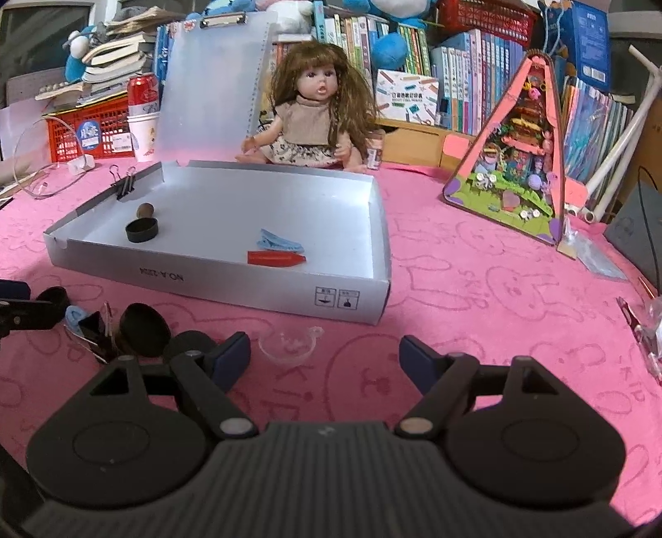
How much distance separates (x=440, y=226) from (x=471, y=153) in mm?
122

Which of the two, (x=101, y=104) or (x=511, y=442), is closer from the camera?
(x=511, y=442)

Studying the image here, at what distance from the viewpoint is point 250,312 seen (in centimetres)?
19.8

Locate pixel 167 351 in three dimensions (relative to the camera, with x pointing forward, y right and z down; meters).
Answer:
(0.143, -0.084, 0.046)

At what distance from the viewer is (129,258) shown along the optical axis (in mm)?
189

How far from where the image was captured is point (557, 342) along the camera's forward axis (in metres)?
0.19

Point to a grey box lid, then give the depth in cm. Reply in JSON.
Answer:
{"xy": [232, 286], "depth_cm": 19.2}

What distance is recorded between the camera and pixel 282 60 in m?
0.43

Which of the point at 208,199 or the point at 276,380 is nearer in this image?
the point at 276,380

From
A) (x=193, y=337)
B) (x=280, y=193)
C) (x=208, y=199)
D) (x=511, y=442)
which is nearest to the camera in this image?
(x=511, y=442)

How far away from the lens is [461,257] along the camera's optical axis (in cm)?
29.0

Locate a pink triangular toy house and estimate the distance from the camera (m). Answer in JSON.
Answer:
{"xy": [521, 157], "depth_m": 0.337}

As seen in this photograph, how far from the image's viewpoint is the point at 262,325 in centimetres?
19.0

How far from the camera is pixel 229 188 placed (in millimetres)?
372

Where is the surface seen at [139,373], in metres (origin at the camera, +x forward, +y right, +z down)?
(0.071, -0.052, 0.031)

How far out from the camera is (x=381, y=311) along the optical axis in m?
0.19

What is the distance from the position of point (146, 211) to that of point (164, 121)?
1.133 feet

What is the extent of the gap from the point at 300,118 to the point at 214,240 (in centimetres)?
31.2

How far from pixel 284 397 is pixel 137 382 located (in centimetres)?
9.4
